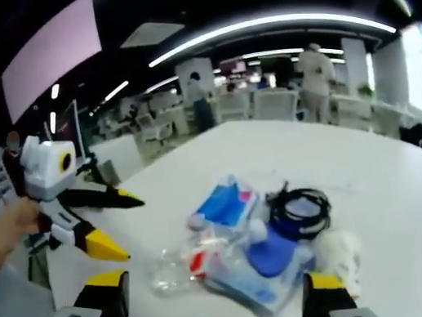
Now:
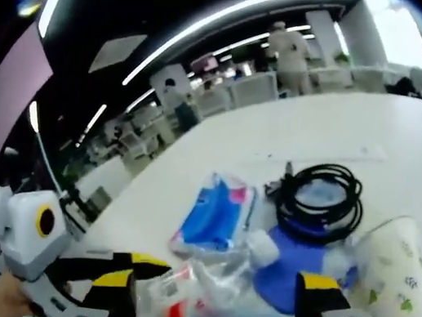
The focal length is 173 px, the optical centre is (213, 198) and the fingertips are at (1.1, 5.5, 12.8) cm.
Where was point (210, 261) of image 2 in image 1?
[220, 232]
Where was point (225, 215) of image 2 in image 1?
[234, 207]
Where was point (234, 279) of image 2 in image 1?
[233, 249]
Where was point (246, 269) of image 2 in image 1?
[243, 242]
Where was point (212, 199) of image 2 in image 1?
[225, 195]
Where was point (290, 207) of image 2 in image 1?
[280, 212]
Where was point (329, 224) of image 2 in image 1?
[304, 228]
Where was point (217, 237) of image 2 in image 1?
[225, 221]
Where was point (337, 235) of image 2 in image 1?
[307, 236]
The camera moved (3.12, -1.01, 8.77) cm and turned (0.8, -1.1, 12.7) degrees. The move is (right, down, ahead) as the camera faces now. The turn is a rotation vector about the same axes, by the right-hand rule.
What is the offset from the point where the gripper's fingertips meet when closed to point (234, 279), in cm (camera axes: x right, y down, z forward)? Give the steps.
In image 1: (233, 249)
Lens distortion: too large to triangulate
Depth by eye ≈ 15.9 cm
Right of the camera ≈ 2.1 cm
Down from the camera ≈ 8.2 cm
Offset = (right, down, depth) - fingertips = (2.1, 8.2, 15.9) - (1.1, 5.5, 12.8) = (1.0, 2.7, 3.1) cm
Would closing now pinch that exact spot? no
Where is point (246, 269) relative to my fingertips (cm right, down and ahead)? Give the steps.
In image 1: (243, 242)
Lens distortion: too large to triangulate
Depth by eye ≈ 16.2 cm
Right of the camera ≈ 3.2 cm
Down from the camera ≈ 7.1 cm
Offset = (right, down, depth) - fingertips = (3.2, 7.1, 16.2) - (1.1, 5.5, 12.8) = (2.1, 1.6, 3.4) cm
Would closing now pinch that exact spot? no
